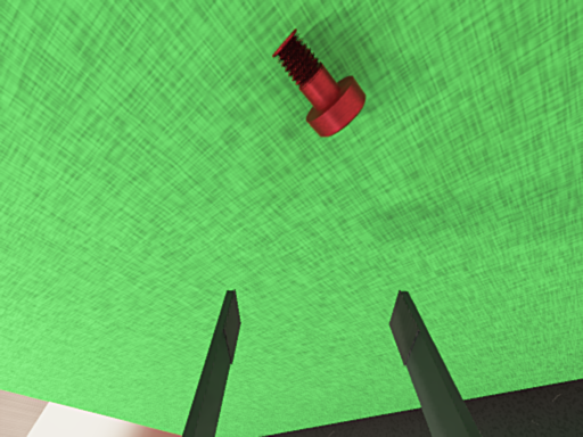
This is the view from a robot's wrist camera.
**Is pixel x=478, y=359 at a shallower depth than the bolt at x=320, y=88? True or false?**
false

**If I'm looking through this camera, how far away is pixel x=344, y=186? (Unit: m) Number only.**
0.134

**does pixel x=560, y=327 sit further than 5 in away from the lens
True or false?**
true

